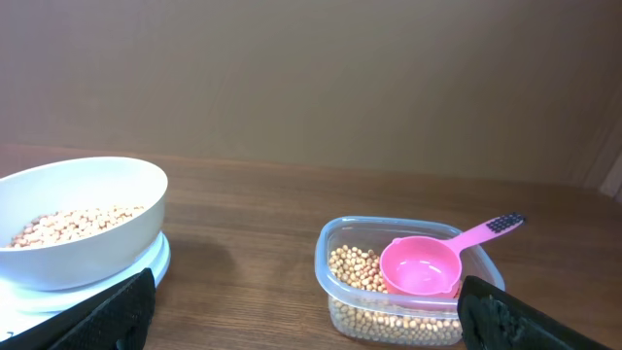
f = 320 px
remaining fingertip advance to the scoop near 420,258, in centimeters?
The scoop near 420,258 is 19.1 centimeters ahead.
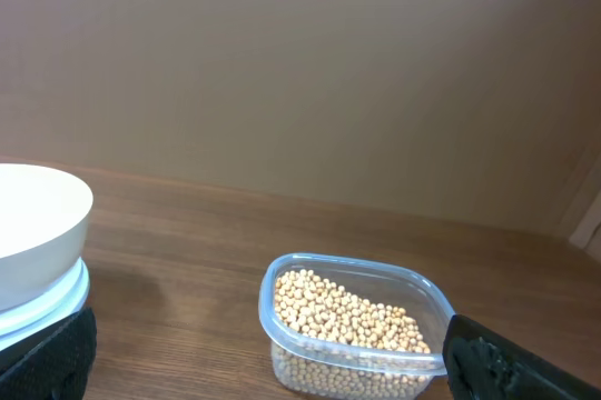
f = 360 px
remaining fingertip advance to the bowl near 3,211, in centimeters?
The bowl near 3,211 is 24.4 centimeters ahead.
